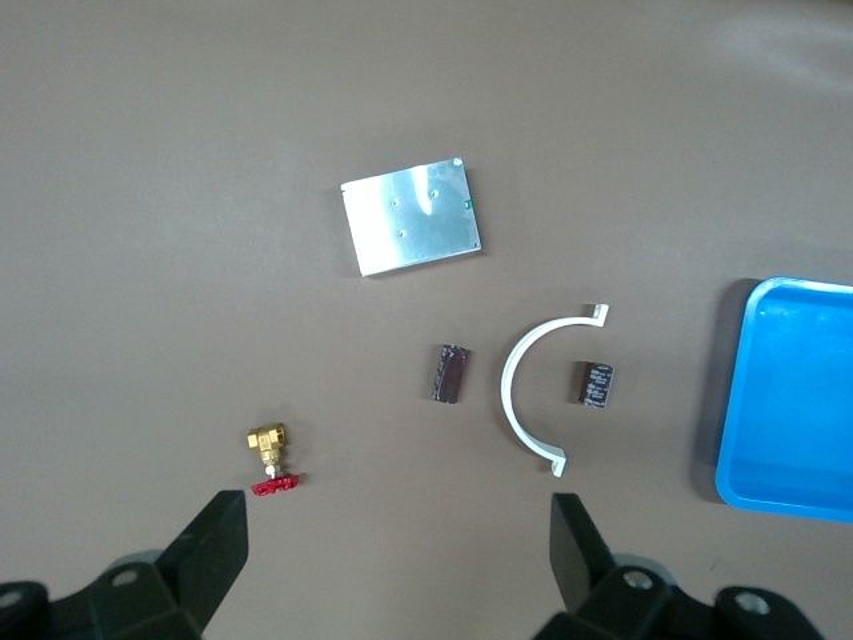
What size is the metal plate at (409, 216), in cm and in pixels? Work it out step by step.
True size ≈ 12.9 cm
Opposite edges: (351, 230), (471, 203)
Size in the image = √((471 − 351)² + (230 − 203)²) = 123 px
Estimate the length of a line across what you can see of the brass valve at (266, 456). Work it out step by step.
True size ≈ 5.3 cm
Opposite edges: (266, 427), (266, 474)
Size in the image = 474 − 427 = 47 px
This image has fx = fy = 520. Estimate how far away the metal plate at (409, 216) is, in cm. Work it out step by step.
Distance = focal length × true size ÷ size in the image = 520 × 12.9 ÷ 123 = 54.5 cm
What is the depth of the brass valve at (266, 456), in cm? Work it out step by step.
Distance = focal length × true size ÷ size in the image = 520 × 5.3 ÷ 47 = 58.6 cm
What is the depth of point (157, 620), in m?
0.09
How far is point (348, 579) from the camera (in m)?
0.61
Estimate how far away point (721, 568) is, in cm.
61.8
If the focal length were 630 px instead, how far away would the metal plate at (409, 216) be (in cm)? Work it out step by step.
Distance = focal length × true size ÷ size in the image = 630 × 12.9 ÷ 123 = 66.1 cm
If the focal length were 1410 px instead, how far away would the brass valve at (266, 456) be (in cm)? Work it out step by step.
Distance = focal length × true size ÷ size in the image = 1410 × 5.3 ÷ 47 = 159.0 cm
